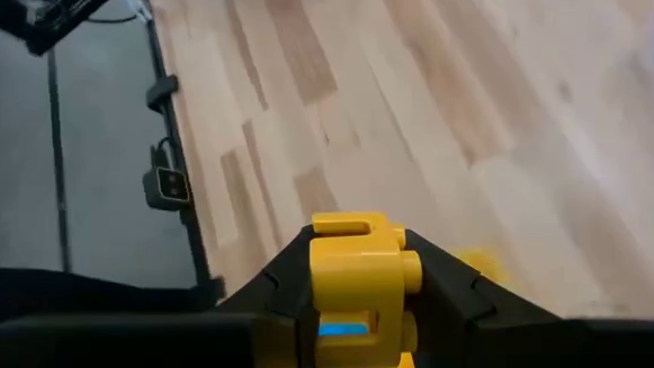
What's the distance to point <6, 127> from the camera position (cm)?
204.5 centimetres
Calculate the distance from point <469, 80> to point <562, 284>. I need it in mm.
204 millimetres
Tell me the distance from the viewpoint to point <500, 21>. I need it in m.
0.364 metres
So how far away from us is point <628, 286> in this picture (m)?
0.284 metres
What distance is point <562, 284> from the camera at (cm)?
30.2 centimetres
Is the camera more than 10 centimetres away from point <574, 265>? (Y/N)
Y
